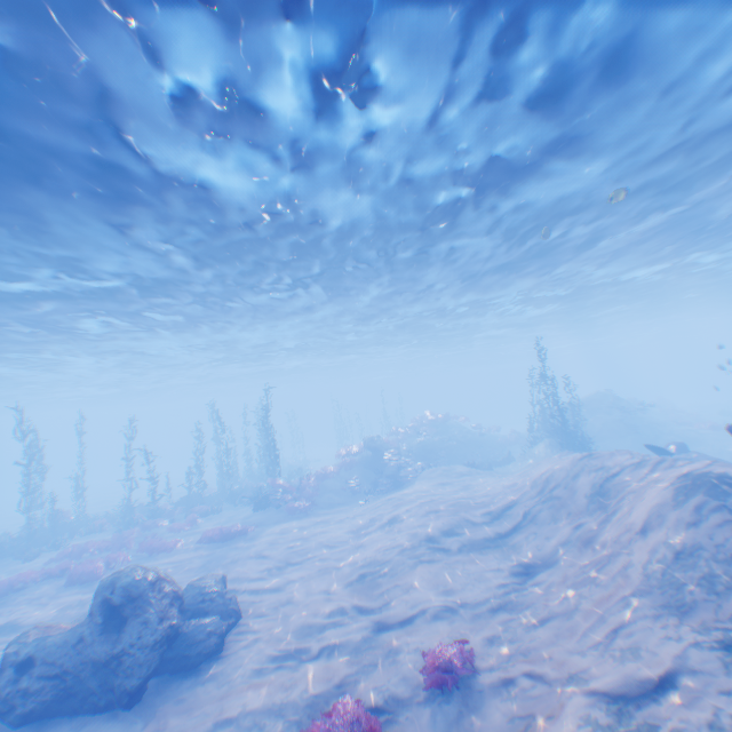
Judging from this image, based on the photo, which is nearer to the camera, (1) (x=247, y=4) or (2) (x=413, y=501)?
(1) (x=247, y=4)

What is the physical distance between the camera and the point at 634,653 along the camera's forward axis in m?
5.67

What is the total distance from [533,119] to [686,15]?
10.4 ft

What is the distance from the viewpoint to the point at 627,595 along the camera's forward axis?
6891 mm

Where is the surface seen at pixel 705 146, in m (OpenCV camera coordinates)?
(11.22, -7.25, 12.11)

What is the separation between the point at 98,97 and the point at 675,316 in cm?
6278

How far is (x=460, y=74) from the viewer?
26.9 feet

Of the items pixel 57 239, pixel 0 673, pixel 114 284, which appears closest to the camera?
pixel 0 673

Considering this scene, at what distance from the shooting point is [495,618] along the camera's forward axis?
8.27m

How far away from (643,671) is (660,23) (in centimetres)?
1199

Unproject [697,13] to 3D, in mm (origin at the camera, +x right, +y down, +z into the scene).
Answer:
(6789, -7234, 7504)

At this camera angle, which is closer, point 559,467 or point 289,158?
point 289,158

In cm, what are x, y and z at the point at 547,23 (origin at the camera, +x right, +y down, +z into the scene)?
(362, -684, 731)

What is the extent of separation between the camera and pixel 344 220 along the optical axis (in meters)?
13.7

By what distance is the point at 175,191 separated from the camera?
10.9 m

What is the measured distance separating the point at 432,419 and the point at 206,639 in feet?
92.3

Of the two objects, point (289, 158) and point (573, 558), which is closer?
point (573, 558)

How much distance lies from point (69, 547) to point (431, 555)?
65.6 ft

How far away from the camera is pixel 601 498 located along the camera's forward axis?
10.6m

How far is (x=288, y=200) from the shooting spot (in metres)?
12.1

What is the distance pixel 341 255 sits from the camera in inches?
659

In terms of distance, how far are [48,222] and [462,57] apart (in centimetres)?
1280

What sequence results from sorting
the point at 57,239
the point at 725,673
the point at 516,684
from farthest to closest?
the point at 57,239 > the point at 516,684 > the point at 725,673
